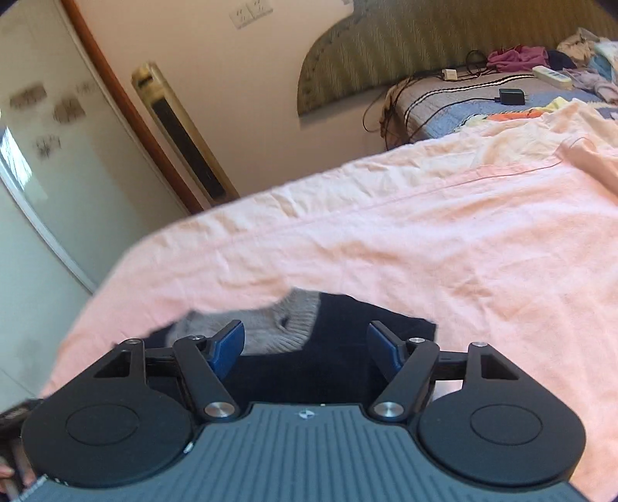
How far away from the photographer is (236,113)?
3.693 ft

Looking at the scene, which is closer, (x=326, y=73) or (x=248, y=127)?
(x=326, y=73)

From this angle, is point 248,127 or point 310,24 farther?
point 248,127

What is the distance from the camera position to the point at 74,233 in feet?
2.660

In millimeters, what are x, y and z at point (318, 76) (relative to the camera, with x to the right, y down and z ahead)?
(53, -729, 985)

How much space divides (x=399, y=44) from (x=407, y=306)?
110.7 centimetres

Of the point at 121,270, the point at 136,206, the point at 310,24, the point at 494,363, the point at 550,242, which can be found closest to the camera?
the point at 494,363

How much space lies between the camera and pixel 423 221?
28.8 centimetres

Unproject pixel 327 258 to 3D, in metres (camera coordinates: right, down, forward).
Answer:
(0.024, -0.001, 0.314)

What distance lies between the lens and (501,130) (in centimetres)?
34.3

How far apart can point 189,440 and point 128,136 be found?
1.550 m

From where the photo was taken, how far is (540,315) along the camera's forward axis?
0.502 feet

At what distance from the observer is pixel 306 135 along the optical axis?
3.837ft

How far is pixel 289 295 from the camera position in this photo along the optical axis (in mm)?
290

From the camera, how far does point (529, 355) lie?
0.458 ft

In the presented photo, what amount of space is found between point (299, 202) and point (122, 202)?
1034 millimetres

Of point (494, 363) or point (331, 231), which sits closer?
point (494, 363)

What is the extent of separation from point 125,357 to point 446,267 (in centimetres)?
23.9

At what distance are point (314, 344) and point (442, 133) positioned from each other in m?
0.535

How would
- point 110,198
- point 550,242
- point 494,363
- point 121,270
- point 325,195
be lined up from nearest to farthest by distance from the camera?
point 494,363, point 550,242, point 325,195, point 121,270, point 110,198

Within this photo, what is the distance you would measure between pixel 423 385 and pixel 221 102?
132.0cm

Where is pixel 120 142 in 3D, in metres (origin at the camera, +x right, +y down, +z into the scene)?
(-0.901, -0.564, 1.105)

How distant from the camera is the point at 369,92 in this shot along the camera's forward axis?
3.324 feet
